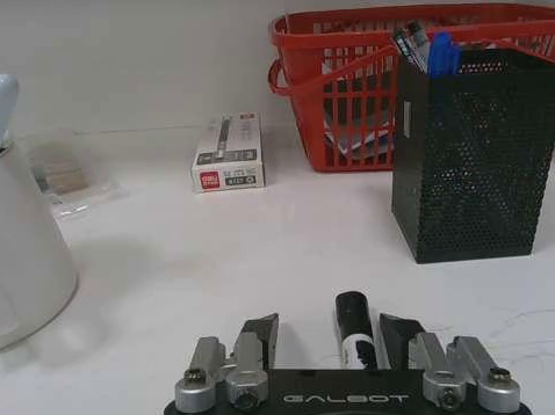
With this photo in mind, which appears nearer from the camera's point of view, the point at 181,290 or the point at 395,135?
the point at 181,290

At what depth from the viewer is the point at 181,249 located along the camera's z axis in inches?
11.95

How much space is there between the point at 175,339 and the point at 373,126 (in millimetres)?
229

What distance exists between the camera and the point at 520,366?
19.2cm

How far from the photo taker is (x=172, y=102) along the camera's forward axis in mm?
531

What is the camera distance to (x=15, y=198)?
0.228m

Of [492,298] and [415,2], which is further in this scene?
[415,2]

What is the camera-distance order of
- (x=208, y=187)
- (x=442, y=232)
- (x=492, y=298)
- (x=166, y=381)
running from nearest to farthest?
(x=166, y=381)
(x=492, y=298)
(x=442, y=232)
(x=208, y=187)

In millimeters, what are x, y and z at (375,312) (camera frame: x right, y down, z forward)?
(51, 55, 232)

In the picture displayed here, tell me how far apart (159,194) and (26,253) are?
16.1 centimetres

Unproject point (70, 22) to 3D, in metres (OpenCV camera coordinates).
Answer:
(-0.216, -0.194, 0.496)

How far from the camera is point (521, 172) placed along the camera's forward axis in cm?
24.0

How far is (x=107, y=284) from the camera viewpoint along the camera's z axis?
0.908ft

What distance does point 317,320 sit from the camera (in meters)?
0.231

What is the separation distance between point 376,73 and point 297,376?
25.6 centimetres

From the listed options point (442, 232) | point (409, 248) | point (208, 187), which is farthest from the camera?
point (208, 187)

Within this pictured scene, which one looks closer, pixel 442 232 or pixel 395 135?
pixel 442 232

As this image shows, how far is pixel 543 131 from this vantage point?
23.0cm

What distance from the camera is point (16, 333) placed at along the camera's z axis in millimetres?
233

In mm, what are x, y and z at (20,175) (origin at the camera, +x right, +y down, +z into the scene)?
(-128, -16, 235)

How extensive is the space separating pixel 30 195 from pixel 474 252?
24.6 cm

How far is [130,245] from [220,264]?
0.237 ft

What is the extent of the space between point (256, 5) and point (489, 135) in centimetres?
33.2
